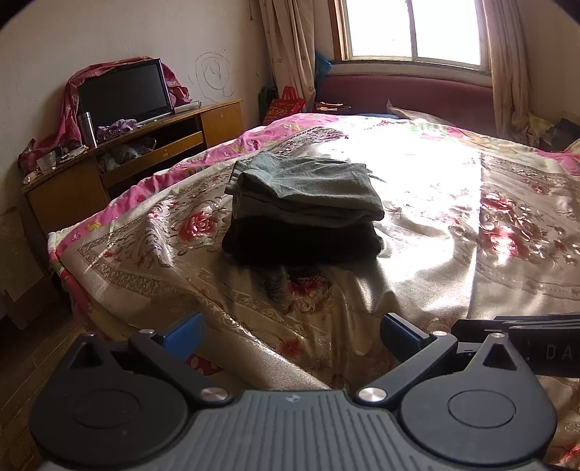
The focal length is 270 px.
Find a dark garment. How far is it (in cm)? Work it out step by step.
Pixel: (262, 241)
Endpoints: (222, 241), (381, 241)
Apparent size = 381 − 222 = 159 px
Real size ≈ 22.4 cm
Depth = focal length × real size / apparent size = 270 × 22.4 / 159 = 38.0 cm
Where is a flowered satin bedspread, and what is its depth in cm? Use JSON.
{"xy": [478, 231], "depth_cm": 37.3}
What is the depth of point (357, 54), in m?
2.039
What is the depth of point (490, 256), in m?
0.322
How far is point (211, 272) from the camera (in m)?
0.366
